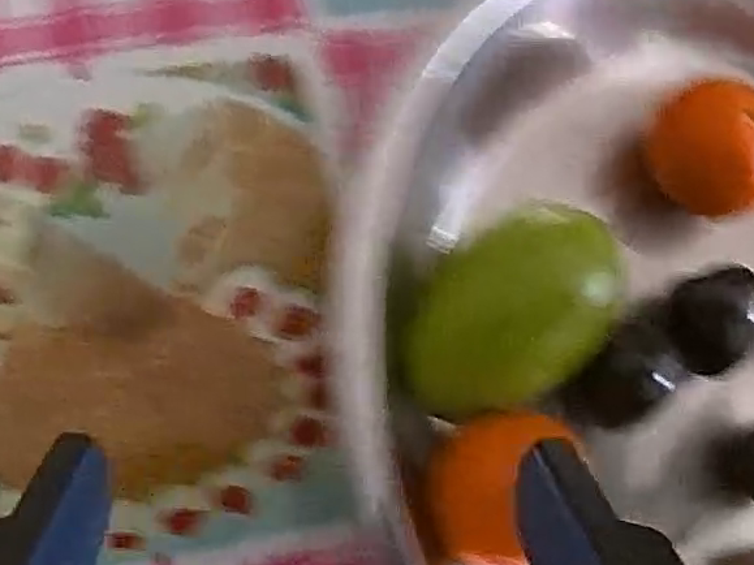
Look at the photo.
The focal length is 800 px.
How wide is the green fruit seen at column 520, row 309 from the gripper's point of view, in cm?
3.7 cm

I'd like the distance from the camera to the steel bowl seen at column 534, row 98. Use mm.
203 mm

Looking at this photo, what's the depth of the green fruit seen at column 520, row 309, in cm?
16.0 cm

